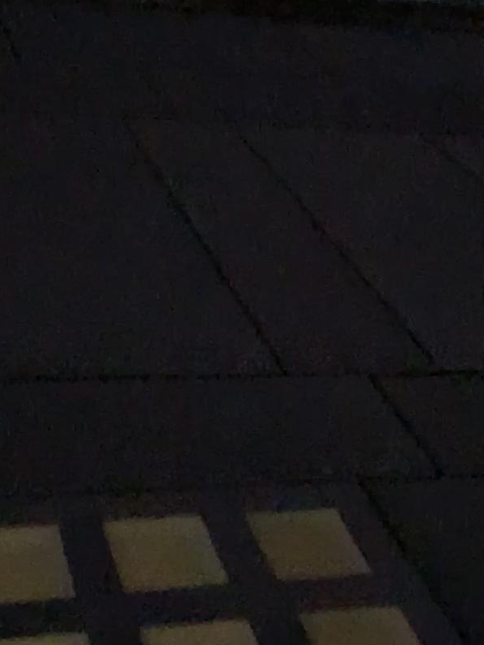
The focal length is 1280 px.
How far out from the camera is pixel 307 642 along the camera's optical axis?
2.12 metres

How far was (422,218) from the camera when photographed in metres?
3.82

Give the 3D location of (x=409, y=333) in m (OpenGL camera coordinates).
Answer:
(0.41, -0.03, -3.16)

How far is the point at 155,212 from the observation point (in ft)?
11.6

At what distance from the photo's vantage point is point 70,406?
8.53 feet

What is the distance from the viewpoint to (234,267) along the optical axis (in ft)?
10.9

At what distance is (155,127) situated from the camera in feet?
13.5

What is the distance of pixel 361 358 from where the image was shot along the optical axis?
118 inches

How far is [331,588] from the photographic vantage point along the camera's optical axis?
2248 mm

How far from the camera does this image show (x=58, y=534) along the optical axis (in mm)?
2256
